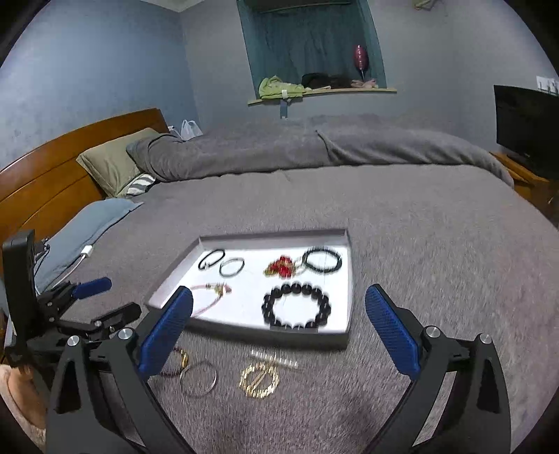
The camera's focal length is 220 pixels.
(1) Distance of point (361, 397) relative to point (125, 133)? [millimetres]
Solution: 1801
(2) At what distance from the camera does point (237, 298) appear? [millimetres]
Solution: 299
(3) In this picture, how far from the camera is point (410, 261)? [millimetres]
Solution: 279
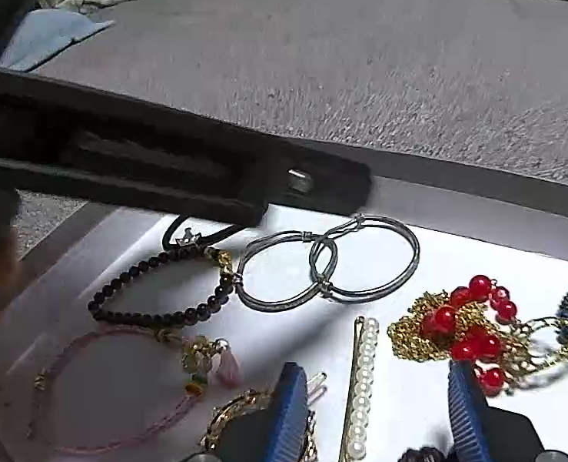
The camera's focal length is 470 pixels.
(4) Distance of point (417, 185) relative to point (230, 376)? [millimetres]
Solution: 113
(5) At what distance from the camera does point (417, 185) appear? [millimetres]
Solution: 202
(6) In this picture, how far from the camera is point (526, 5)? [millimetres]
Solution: 457
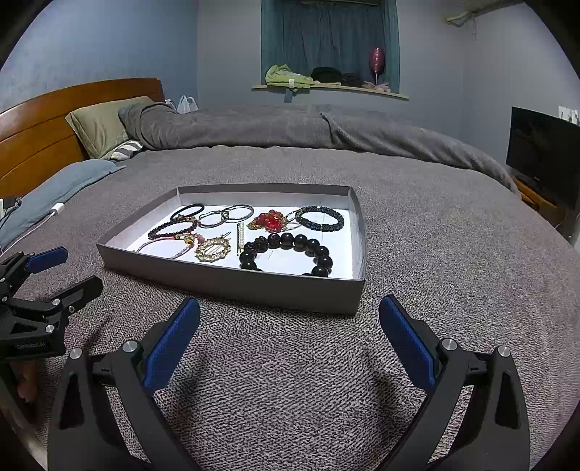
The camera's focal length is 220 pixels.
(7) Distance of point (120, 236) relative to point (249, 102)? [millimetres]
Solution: 2301
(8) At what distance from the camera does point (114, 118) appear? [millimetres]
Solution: 823
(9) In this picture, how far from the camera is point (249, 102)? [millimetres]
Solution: 2030
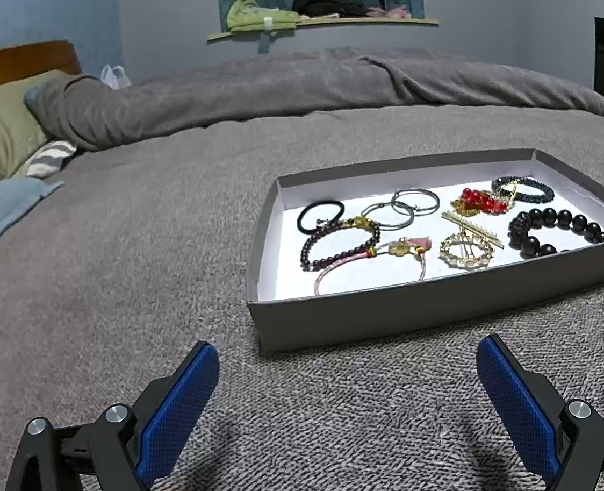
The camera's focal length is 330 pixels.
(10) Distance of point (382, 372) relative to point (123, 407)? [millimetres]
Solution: 117
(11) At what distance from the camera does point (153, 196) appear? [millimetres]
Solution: 423
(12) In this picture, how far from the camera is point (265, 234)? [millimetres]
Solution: 242
